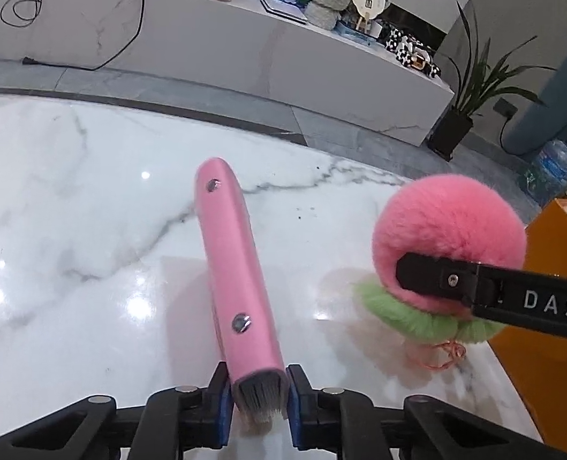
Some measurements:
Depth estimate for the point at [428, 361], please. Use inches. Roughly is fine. 10 in
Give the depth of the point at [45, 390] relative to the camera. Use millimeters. 141 mm
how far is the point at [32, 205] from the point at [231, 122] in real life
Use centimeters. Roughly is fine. 102 cm
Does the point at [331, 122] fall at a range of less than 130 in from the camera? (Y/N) Y
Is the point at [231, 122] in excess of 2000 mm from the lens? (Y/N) N
